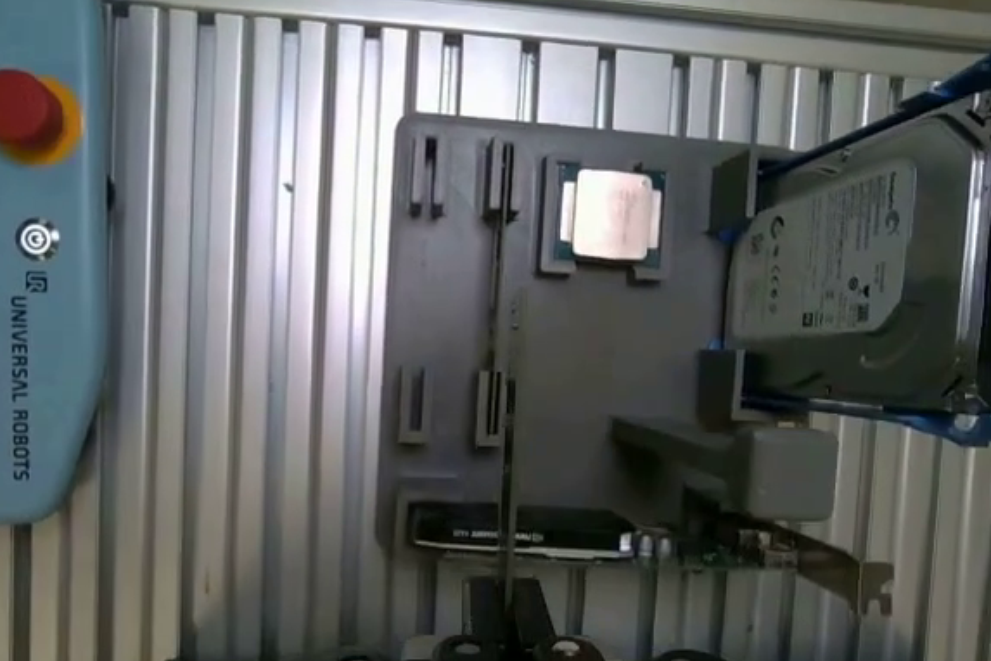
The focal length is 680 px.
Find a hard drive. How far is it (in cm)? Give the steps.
Pixel: (867, 282)
Endpoints: (863, 141), (863, 404)
Size in pixels = 404 - 141 = 263 px
Physical size ≈ 9.8 cm
Distance from the camera = focal length · physical size / size in pixels = 680 · 9.8 / 263 = 25.3 cm
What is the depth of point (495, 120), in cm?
33.5
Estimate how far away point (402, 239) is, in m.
0.333
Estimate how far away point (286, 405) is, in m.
0.340
